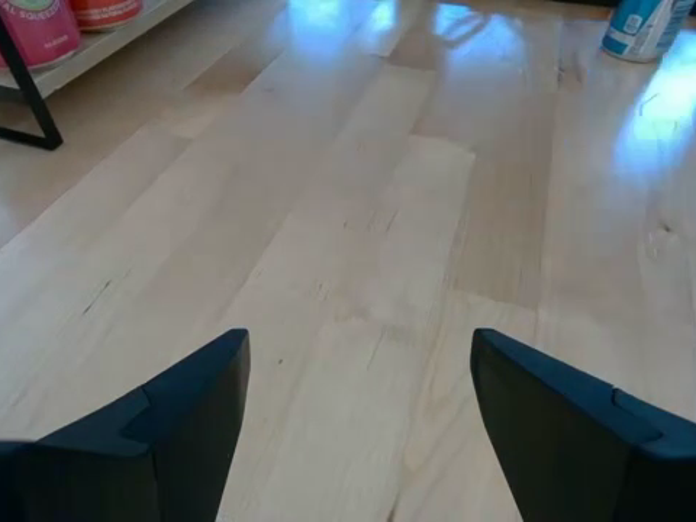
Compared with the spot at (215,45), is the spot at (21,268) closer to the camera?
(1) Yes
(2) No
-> 1
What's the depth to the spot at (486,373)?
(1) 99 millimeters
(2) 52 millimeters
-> 1
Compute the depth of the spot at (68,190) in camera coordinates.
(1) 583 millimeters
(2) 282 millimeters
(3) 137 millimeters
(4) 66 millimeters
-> 2
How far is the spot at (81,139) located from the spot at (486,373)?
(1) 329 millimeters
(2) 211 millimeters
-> 1
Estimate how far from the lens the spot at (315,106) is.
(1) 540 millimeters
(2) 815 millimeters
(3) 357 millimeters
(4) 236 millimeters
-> 3
